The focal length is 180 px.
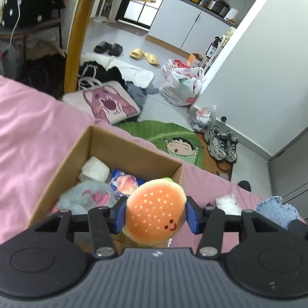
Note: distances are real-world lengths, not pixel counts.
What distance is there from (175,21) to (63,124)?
2.148 m

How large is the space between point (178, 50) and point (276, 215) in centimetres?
232.4

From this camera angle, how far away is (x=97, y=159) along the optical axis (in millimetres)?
279

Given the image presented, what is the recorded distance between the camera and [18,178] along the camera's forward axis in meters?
0.232

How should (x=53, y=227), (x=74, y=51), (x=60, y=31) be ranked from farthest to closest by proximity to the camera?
(x=60, y=31) > (x=74, y=51) > (x=53, y=227)

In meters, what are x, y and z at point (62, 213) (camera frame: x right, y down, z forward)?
(-0.053, 0.034, 0.087)

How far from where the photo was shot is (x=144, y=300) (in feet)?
0.121

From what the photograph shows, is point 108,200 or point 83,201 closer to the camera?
point 83,201

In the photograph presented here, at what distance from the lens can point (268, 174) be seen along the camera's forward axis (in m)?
1.304

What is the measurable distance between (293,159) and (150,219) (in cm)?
150.7

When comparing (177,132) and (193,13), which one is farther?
(193,13)

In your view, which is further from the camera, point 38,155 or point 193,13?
point 193,13

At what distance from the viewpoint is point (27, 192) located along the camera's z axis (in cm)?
22.6

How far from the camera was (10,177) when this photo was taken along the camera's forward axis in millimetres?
226

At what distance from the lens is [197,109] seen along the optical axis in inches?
48.76

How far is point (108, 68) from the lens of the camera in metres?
1.245

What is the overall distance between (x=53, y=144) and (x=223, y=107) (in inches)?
47.18

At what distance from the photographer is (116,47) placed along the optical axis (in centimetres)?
142.5

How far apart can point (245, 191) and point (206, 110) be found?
857mm

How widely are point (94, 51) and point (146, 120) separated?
3.086 feet

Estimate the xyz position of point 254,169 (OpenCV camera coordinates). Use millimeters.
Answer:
(803, 123, 1249)

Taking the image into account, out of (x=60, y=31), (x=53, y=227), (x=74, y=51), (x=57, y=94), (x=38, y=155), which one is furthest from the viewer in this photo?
(x=60, y=31)

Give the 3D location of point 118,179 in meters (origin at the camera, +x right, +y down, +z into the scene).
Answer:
(-0.057, 0.041, 0.274)
